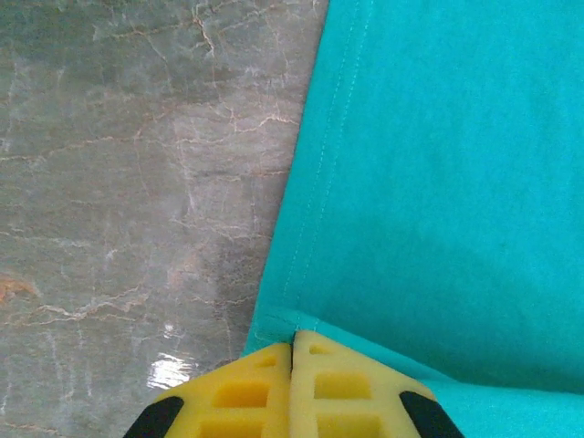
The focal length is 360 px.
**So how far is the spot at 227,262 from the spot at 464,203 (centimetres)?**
Roughly 10.7 cm.

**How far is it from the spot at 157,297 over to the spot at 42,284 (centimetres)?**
Roughly 5.1 cm.

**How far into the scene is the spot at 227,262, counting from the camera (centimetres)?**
15.9 cm.

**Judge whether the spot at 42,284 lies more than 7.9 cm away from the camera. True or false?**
True

